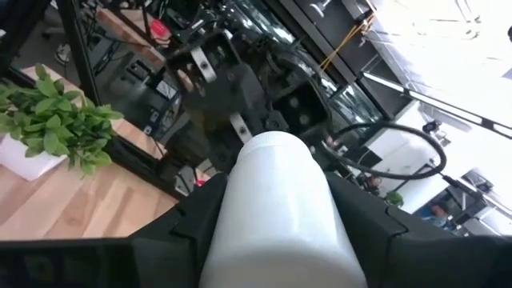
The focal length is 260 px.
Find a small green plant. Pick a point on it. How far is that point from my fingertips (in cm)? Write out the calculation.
Where the fingertips would meet: at (278, 186), depth ≈ 10.9 cm
Small green plant: at (61, 128), depth ≈ 32.6 cm
Forward = object depth − fingertip depth = 32.6 − 10.9 = 21.7 cm
Right of the fingertips ≈ -25.4 cm
Down from the fingertips ≈ -3.6 cm
Total distance = √(forward² + right² + down²) = √(21.7² + (-25.4)² + (-3.6)²) = 33.6 cm
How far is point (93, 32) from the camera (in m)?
1.346
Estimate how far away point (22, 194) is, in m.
0.360
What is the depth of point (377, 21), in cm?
394.4
